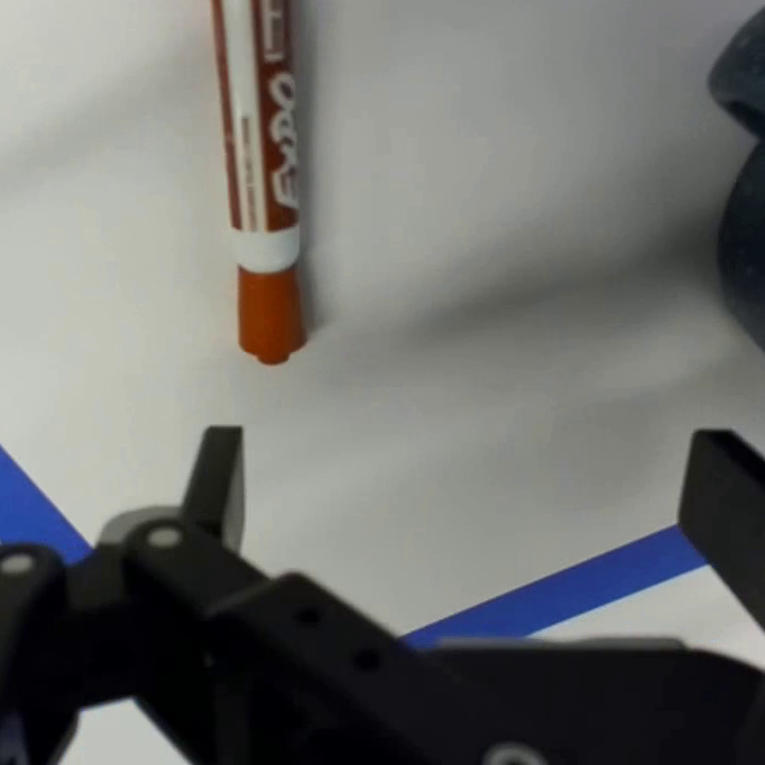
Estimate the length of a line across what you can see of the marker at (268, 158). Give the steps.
Actual span ≈ 1.7 cm
Opposite edges: (226, 162), (297, 156)
Span in the image = sqrt((297 - 226)^2 + (162 - 156)^2) = 71 px
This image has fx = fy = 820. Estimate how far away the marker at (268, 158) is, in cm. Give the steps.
Distance from the camera = focal length * actual span / span in the image = 820 * 1.7 / 71 = 19.6 cm
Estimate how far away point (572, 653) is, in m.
0.10
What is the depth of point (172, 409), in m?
0.24
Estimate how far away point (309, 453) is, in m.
0.25
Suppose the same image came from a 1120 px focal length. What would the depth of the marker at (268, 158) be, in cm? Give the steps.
Distance from the camera = focal length * actual span / span in the image = 1120 * 1.7 / 71 = 26.8 cm
